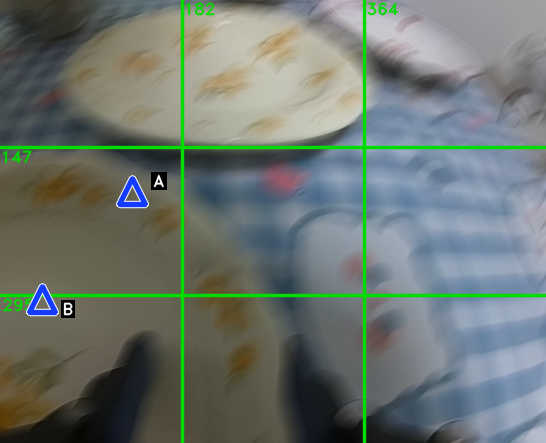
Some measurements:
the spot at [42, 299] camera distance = 12.2 cm
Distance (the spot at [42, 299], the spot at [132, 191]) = 6.3 cm
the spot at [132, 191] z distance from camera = 13.1 cm
